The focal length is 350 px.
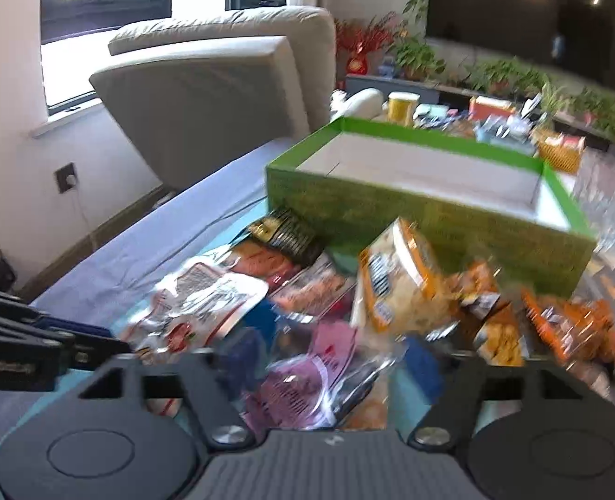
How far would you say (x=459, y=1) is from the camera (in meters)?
1.775

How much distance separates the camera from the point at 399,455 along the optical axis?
0.161 feet

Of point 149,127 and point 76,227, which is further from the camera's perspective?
point 76,227

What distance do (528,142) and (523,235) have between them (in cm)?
80.2

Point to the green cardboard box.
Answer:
(421, 213)

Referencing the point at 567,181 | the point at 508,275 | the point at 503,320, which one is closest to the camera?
the point at 503,320

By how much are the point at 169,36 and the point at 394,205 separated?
2.247 feet

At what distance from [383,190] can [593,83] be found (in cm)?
270.5

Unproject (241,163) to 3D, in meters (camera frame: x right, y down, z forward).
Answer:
(-0.094, -0.121, 0.468)

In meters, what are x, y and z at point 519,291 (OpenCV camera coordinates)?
(0.157, 0.031, 0.220)

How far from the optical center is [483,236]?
23.1 centimetres

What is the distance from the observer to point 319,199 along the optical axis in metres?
0.270

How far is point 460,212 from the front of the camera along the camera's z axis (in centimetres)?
23.0

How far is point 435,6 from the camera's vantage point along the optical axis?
6.154 feet

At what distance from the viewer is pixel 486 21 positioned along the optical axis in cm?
177.9

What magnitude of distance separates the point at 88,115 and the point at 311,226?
1.144 m

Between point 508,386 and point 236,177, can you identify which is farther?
point 236,177

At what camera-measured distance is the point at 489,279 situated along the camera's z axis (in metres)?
0.203

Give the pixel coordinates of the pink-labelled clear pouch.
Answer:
(310, 376)
